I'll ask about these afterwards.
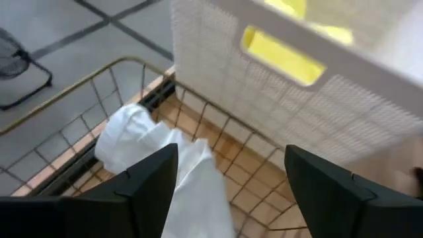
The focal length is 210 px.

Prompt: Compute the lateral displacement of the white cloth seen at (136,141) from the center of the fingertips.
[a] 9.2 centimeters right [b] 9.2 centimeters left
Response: [b]

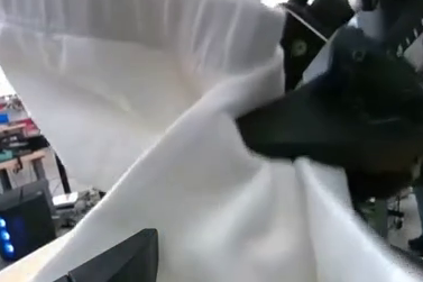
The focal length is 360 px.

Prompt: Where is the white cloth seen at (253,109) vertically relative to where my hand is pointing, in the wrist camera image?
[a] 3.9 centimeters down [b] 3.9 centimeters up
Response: [b]

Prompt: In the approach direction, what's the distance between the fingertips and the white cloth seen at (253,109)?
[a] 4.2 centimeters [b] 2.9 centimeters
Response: [b]

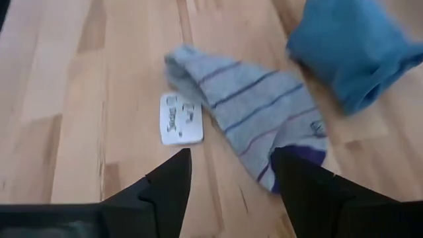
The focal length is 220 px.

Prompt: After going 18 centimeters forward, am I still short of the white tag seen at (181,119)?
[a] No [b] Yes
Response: [a]

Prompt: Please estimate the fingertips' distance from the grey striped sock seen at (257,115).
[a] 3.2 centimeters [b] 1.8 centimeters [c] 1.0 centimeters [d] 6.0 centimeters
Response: [d]

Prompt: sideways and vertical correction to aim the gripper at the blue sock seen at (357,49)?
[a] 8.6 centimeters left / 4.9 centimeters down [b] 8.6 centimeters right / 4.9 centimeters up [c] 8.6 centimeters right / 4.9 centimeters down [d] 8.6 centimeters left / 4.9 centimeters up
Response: [b]

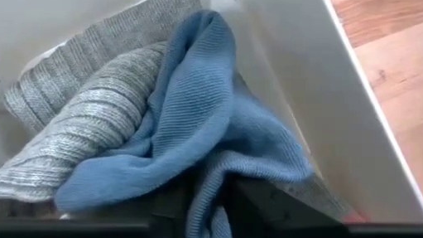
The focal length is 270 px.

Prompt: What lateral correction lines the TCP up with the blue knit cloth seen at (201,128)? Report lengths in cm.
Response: 0.3 centimeters left

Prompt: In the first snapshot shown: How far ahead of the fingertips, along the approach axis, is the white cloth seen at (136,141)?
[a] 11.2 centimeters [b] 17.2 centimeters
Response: [a]

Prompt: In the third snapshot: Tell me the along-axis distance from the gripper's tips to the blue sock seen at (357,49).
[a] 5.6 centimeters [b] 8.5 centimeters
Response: [a]

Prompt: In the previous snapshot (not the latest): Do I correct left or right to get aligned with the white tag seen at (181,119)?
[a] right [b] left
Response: [b]

